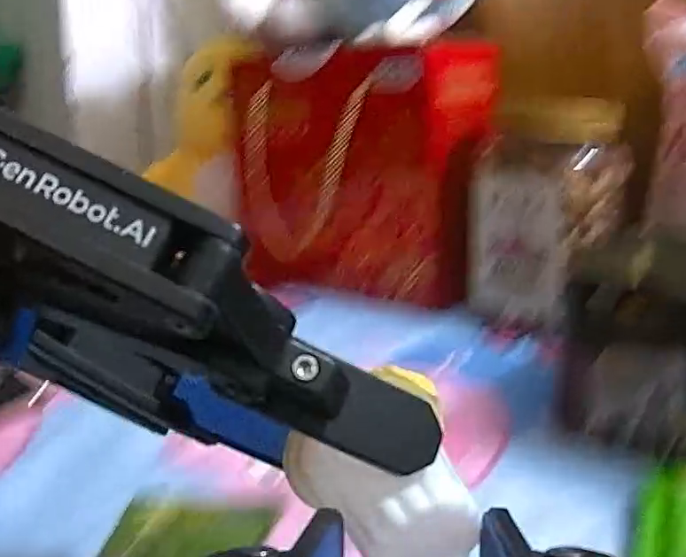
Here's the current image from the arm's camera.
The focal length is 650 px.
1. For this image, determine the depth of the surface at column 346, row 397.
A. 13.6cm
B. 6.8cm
A
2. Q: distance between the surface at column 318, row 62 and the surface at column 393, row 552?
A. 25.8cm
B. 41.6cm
B
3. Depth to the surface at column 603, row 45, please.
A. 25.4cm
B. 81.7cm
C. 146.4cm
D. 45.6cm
D
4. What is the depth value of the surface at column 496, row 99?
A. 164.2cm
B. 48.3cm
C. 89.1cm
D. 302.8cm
B
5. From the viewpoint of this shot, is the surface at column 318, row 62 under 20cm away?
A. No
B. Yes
A
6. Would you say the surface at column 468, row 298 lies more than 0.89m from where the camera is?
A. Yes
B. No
B
